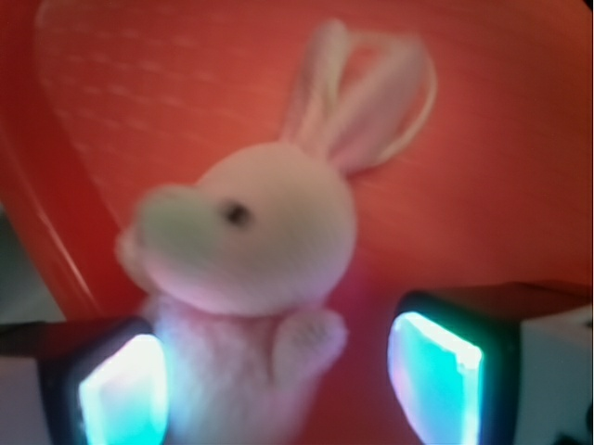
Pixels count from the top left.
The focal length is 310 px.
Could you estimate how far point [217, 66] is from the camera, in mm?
About 94 mm.
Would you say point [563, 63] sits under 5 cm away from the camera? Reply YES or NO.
NO.
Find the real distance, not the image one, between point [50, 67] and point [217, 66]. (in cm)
About 6.0 cm.
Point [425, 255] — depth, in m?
About 0.091 m.
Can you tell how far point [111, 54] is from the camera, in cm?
About 9.7 cm.
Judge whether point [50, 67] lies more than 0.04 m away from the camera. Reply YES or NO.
YES.
